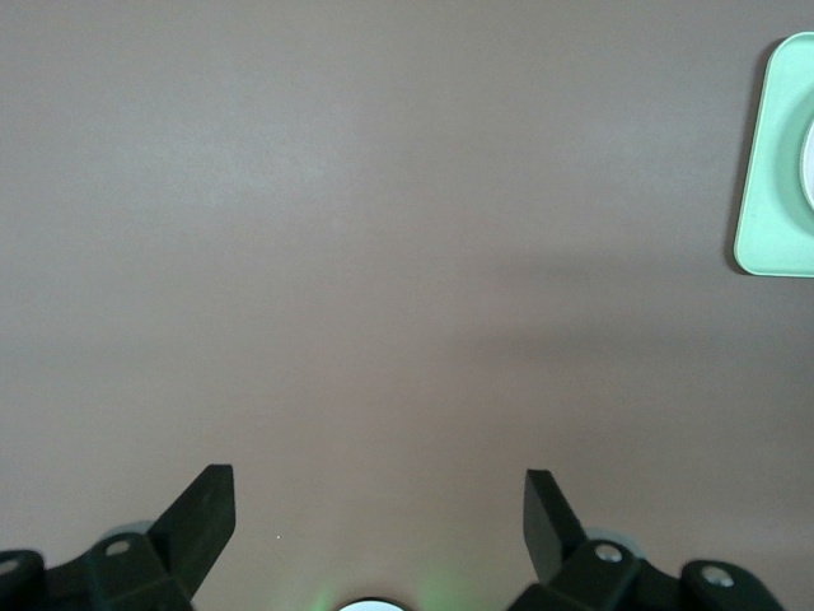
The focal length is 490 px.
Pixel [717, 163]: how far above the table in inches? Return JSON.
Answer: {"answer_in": 0.0}
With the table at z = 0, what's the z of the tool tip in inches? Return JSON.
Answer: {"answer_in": 17.5}
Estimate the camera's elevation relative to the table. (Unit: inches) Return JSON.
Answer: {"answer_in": 23.4}
